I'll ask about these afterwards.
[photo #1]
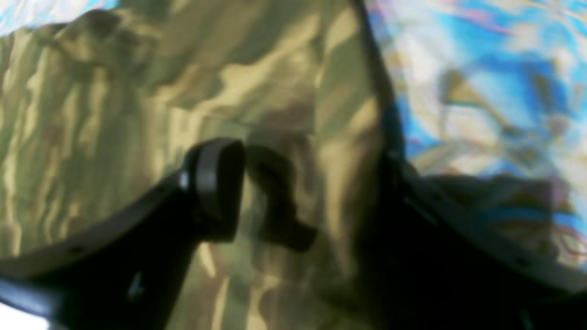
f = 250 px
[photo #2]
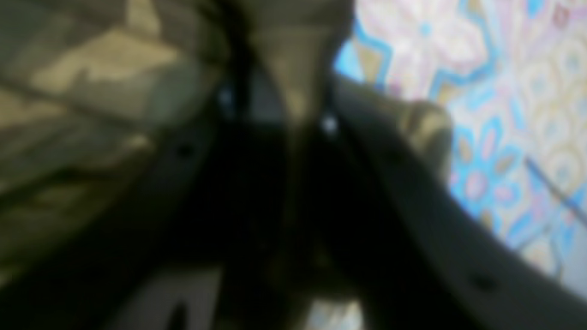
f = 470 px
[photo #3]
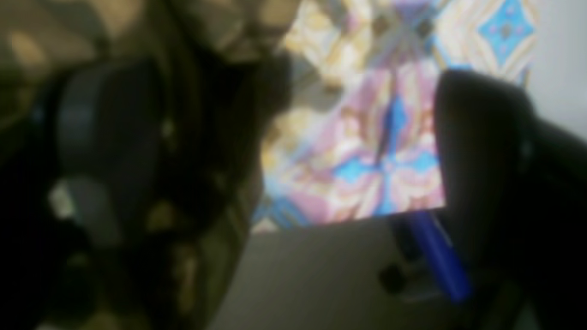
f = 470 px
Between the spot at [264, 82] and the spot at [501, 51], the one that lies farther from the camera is the spot at [501, 51].
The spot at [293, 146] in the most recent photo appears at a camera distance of 8 inches.
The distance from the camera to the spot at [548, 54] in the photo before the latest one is 10 inches.
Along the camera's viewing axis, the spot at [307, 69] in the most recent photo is 8 inches out.
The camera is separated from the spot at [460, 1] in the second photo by 9 inches.
